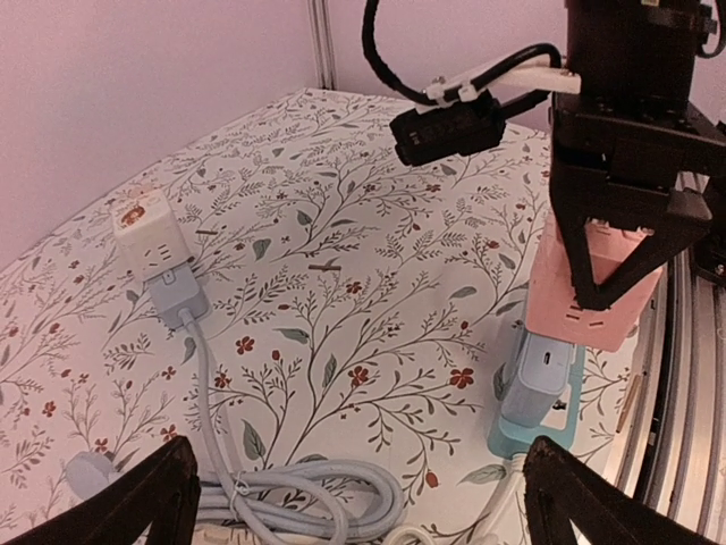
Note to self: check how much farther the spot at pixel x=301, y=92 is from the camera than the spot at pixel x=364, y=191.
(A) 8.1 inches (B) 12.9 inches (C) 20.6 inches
(B)
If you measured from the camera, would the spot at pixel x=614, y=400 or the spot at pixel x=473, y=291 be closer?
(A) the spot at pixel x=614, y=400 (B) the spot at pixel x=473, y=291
(A)
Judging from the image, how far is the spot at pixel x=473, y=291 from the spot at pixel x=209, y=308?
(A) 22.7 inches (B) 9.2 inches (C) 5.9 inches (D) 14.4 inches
(B)
